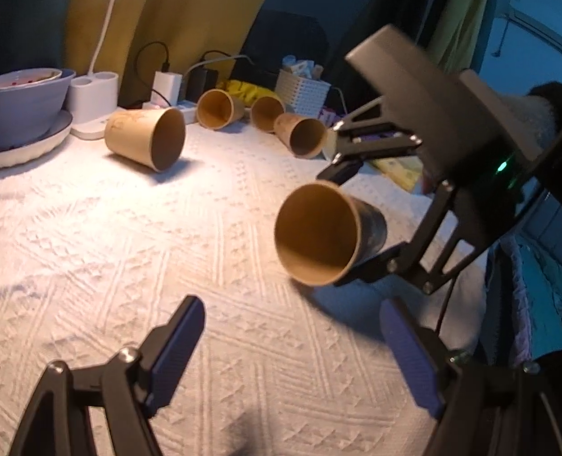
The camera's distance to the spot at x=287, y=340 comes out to 17.4 centimetres.
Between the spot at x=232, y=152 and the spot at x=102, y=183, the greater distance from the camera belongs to the spot at x=232, y=152.
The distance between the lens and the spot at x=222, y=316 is 17.3 centimetres.
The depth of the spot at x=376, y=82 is 10.1 centimetres.
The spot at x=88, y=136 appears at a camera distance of 29.4 centimetres.
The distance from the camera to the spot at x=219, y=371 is 14.1 centimetres.
